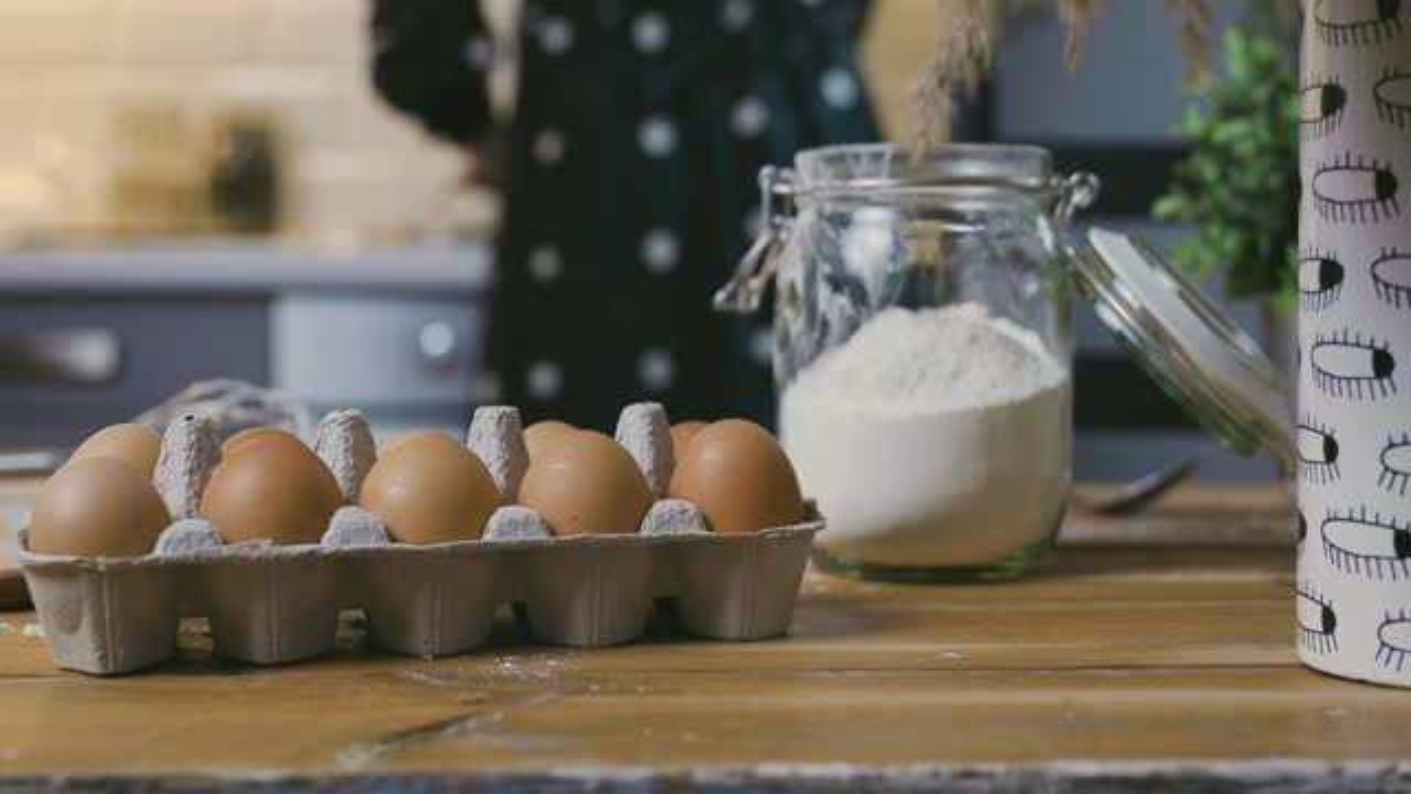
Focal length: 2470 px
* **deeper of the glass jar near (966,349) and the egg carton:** the glass jar
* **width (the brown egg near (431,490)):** 4.2 cm
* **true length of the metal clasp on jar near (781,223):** 16.3 cm
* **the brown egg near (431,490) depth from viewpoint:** 76.7 cm
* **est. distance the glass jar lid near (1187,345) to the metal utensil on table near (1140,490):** 25.8 cm
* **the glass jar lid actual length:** 11.4 cm
